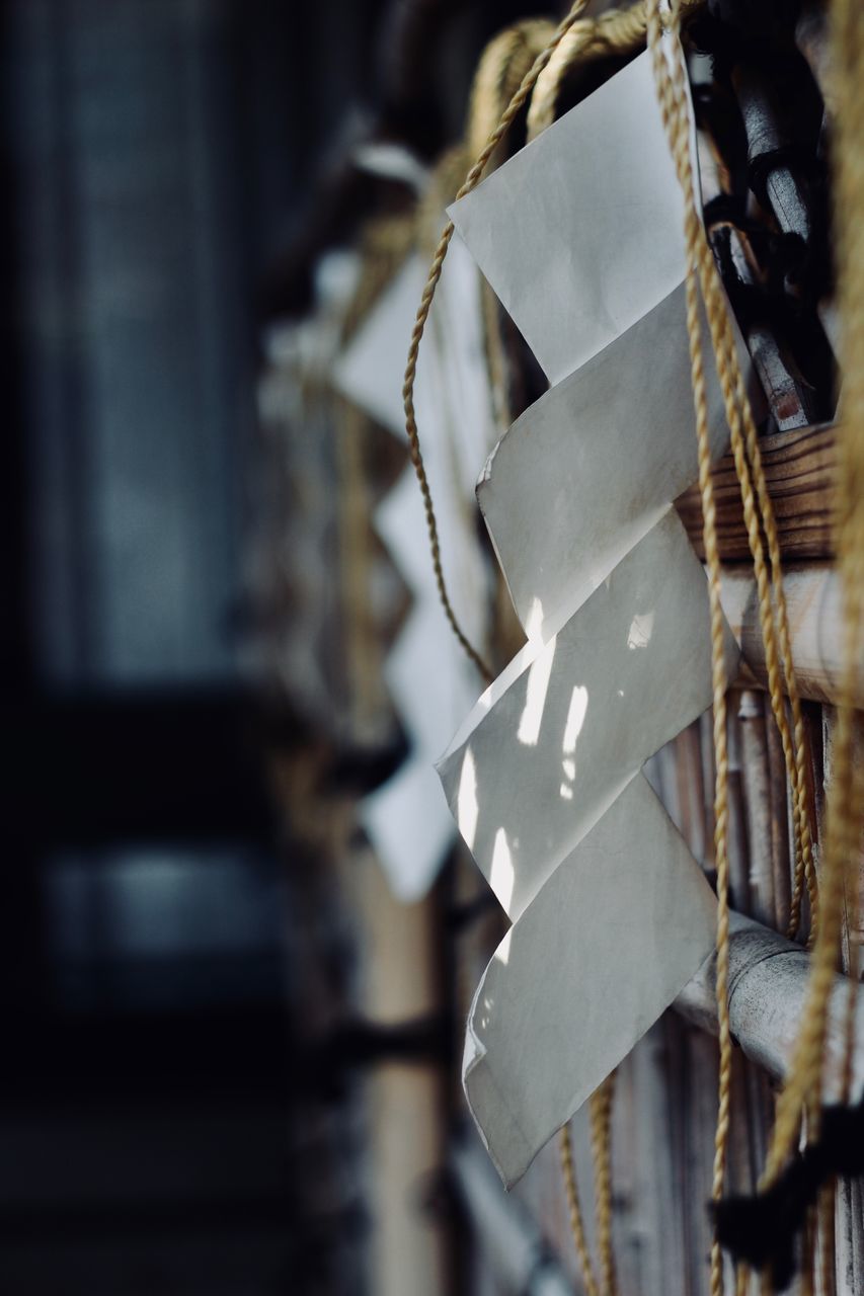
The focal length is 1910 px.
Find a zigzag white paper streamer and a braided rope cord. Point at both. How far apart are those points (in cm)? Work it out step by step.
Zigzag white paper streamer: pixel (587, 624), depth ≈ 63.7 cm
Braided rope cord: pixel (763, 579), depth ≈ 60.6 cm
Offset across the image ≈ 5.5 cm
Depth offset = 63.7 − 60.6 = 3.1 cm
Distance = √(offset across the image² + depth offset²) = √(5.5² + 3.1²) = 6.3 cm
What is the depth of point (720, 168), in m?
0.677
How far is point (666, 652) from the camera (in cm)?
64.1
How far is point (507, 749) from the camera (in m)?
0.648
